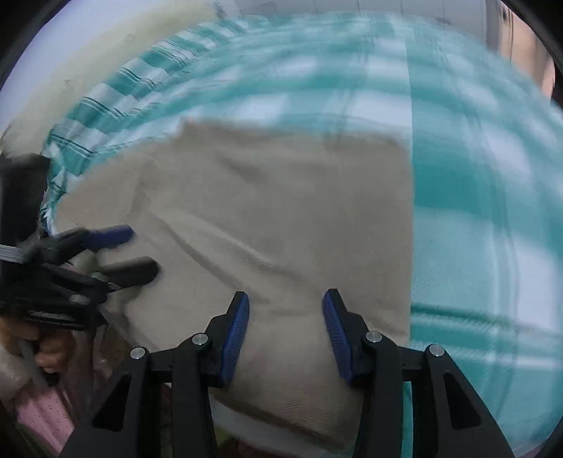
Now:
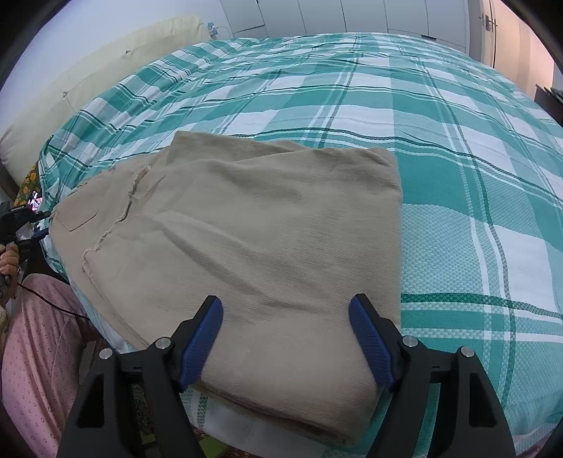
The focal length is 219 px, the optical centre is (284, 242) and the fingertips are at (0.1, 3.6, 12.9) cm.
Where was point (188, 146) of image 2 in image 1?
[193, 131]
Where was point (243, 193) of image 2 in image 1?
[249, 186]
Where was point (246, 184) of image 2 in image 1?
[252, 175]
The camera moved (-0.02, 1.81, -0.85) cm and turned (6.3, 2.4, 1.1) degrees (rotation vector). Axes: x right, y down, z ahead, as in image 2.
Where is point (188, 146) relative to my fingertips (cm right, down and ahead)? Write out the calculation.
Match in image 1: (193, 131)
Lens distortion: too large to triangulate
Estimated depth: about 24.6 cm
Right of the camera: about -12.6 cm
Down from the camera: about -12.5 cm
From the fingertips = (right, down, depth) - fingertips = (-12.6, -12.5, 24.6) - (0.1, 3.6, 12.9) = (-12.7, -16.1, 11.7) cm
Would closing now pinch that exact spot? no
